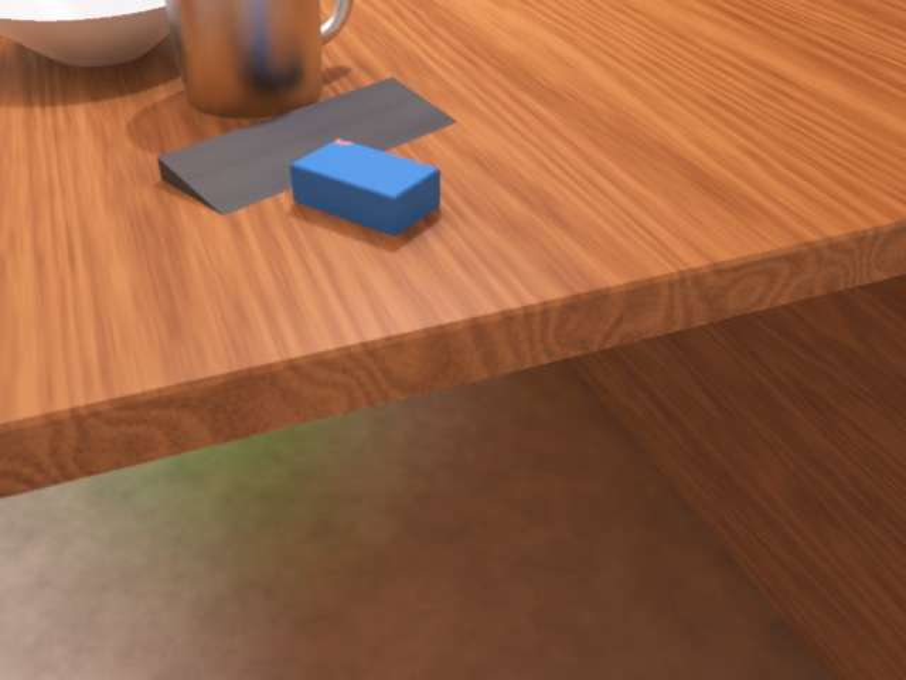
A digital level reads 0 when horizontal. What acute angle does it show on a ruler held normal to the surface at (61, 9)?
approximately 51 degrees

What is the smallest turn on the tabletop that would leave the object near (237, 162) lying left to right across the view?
approximately 46 degrees

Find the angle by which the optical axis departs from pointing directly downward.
approximately 54 degrees

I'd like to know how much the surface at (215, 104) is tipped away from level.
approximately 85 degrees

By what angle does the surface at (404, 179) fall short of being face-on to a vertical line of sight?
approximately 1 degree

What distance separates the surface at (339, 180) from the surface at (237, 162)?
approximately 7 cm

